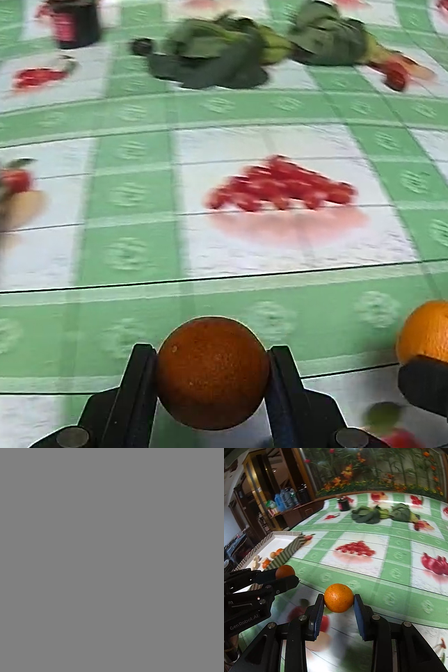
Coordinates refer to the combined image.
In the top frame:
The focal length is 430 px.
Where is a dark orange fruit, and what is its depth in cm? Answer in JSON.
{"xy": [213, 381], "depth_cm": 10.5}
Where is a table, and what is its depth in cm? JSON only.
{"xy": [285, 291], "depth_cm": 21.9}
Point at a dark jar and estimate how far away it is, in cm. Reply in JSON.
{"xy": [74, 16], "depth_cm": 41.3}
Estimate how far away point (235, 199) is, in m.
0.26
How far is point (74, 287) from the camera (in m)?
0.22
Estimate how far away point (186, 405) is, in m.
0.11
